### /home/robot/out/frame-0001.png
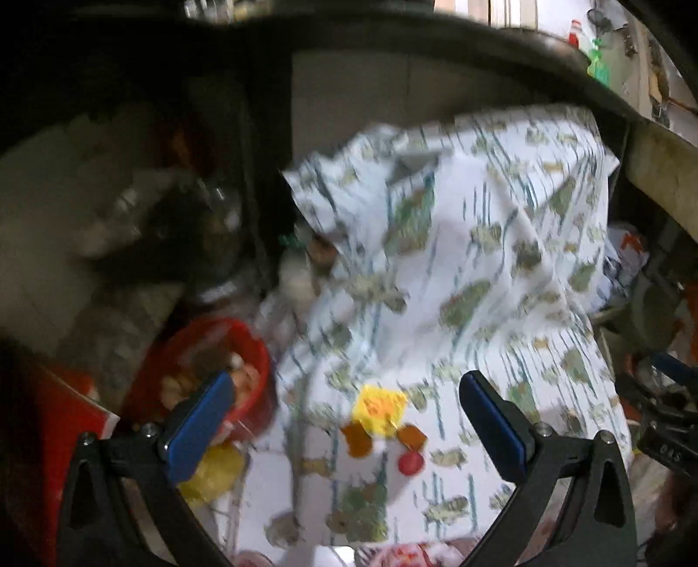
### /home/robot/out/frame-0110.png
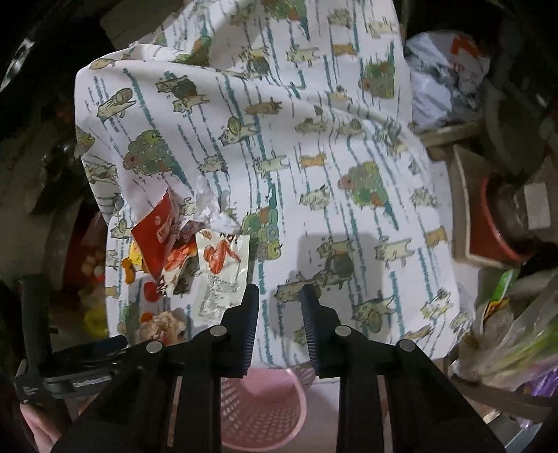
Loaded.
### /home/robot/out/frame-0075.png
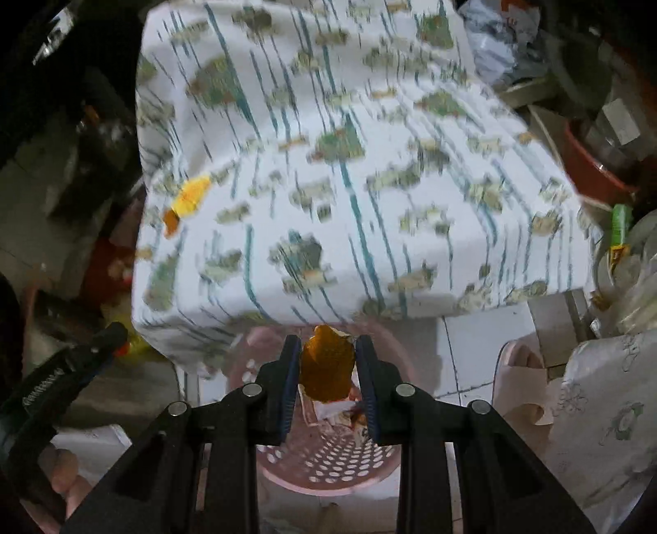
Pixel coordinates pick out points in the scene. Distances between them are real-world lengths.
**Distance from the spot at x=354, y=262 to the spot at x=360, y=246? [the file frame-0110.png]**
The distance separating the spot at x=360, y=246 and the spot at x=354, y=262 is roughly 21 millimeters.

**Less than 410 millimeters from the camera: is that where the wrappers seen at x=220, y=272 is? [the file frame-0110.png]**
yes

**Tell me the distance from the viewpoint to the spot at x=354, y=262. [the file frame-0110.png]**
The depth of the spot at x=354, y=262 is 238 millimeters.

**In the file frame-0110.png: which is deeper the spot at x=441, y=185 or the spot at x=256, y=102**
Between the spot at x=441, y=185 and the spot at x=256, y=102, the more distant from the lens is the spot at x=441, y=185.

